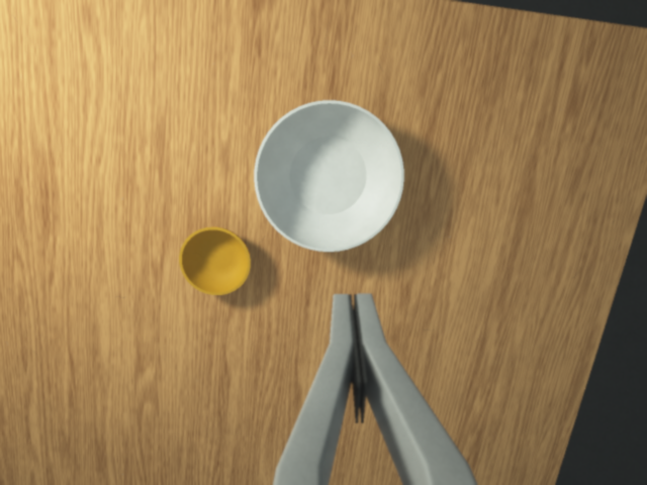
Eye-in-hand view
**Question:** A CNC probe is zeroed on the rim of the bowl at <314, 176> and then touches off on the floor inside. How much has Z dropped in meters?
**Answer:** roughly 0.043 metres

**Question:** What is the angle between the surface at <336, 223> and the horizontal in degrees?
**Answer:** roughly 34 degrees

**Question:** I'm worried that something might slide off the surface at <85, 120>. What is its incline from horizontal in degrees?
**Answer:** roughly 0 degrees

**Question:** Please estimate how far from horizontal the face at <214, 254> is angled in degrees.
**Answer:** roughly 0 degrees

